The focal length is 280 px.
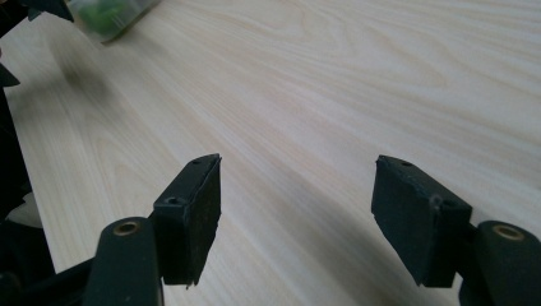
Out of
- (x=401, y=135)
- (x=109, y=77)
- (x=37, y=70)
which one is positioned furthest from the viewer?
(x=37, y=70)

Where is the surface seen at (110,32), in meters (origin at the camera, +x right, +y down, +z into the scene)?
(-0.171, -0.129, 0.294)

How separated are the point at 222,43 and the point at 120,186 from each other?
13.9 cm

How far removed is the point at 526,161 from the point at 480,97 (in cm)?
3.7

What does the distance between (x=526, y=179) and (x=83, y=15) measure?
36.0cm

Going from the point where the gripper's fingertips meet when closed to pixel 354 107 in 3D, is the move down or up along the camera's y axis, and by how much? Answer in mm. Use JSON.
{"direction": "up", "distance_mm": 33}

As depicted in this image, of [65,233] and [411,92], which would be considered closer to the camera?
[411,92]

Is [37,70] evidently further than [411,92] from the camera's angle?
Yes

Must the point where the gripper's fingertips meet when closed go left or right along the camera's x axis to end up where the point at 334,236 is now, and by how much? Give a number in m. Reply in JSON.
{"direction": "right", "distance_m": 0.022}

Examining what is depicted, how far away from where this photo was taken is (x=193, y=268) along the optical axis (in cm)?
7.2

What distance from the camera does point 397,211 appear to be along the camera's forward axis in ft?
0.276

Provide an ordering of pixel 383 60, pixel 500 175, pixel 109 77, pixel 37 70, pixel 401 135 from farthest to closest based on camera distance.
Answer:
pixel 37 70 > pixel 109 77 > pixel 383 60 > pixel 401 135 > pixel 500 175

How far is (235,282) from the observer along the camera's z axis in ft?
0.452

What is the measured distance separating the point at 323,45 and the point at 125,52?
21.1cm

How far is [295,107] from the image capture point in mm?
175

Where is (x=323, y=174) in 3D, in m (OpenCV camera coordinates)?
(0.028, 0.011, 0.148)

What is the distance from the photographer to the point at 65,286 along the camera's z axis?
0.197ft

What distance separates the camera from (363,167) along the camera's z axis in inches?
5.59

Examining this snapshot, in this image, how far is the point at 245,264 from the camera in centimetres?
14.0

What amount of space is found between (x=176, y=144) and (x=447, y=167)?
16.4 centimetres

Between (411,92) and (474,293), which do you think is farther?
(411,92)

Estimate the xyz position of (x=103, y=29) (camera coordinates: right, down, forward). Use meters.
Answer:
(-0.174, -0.129, 0.289)

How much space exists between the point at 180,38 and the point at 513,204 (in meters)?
0.270

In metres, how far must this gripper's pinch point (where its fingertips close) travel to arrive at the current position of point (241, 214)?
0.056

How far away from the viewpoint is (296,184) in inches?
5.93

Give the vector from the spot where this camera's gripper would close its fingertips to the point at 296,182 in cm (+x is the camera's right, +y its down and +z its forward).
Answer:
(0.6, 1.0, 3.9)

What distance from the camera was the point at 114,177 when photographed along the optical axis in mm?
204
